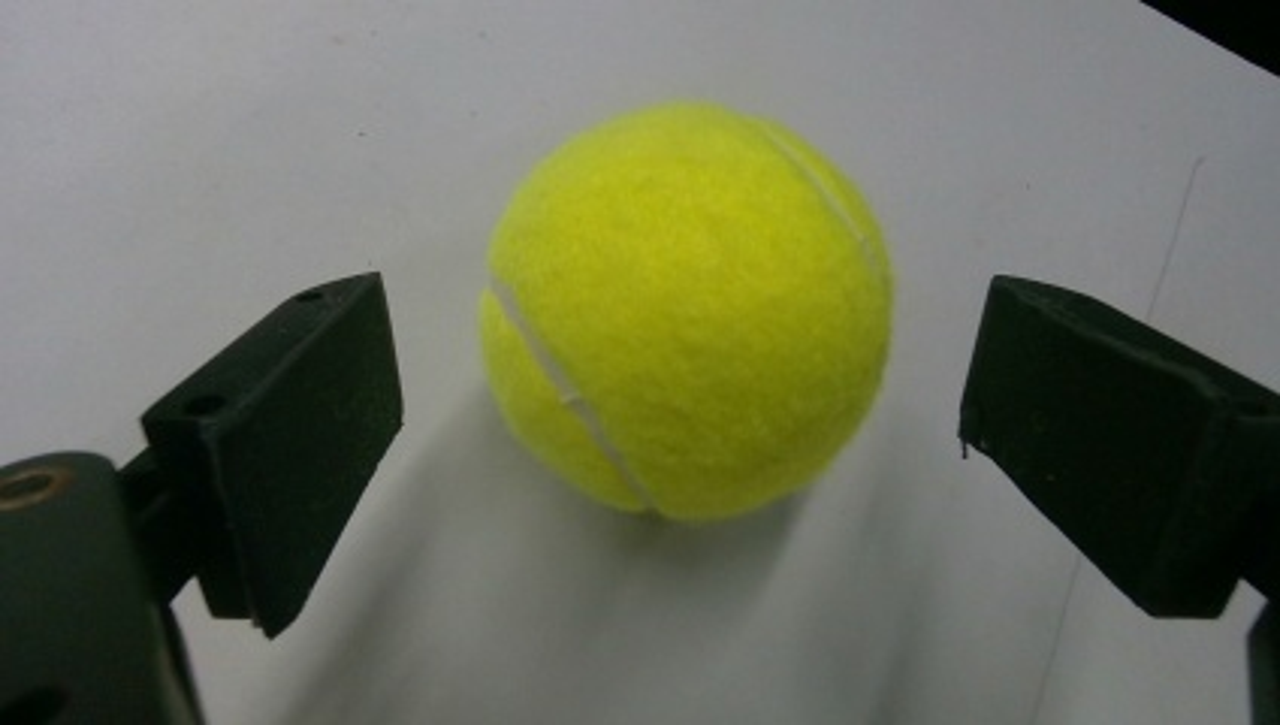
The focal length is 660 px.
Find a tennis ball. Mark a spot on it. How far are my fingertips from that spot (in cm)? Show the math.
Where the fingertips would meet: pixel (668, 334), depth ≈ 10.8 cm
Tennis ball: pixel (686, 300), depth ≈ 7.9 cm
Ahead = object depth − fingertip depth = 7.9 − 10.8 = -2.9 cm
Right of the fingertips ≈ 0.1 cm
Down from the fingertips ≈ -0.3 cm
Straight-line distance = √(ahead² + right² + down²) = √((-2.9)² + 0.1² + (-0.3)²) = 2.9 cm
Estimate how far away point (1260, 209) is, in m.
0.200
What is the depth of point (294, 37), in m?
0.159
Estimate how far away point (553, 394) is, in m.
0.087
